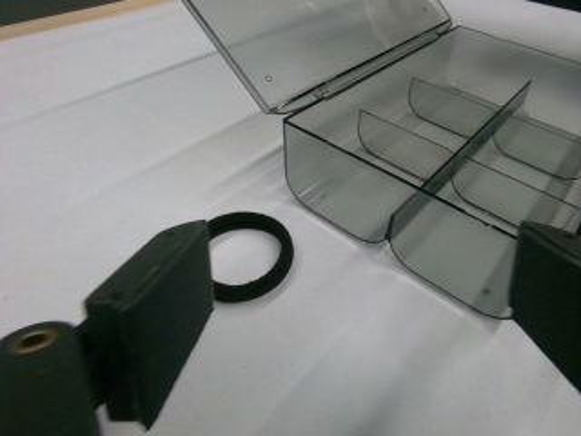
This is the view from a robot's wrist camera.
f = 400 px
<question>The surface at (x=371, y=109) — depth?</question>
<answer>22.9 centimeters.</answer>
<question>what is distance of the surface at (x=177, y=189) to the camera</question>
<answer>21.1 centimeters.</answer>
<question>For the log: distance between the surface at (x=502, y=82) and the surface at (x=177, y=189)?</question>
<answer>23.0 centimeters.</answer>
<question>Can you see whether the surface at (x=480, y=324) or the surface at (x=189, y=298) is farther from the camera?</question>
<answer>The surface at (x=480, y=324).</answer>
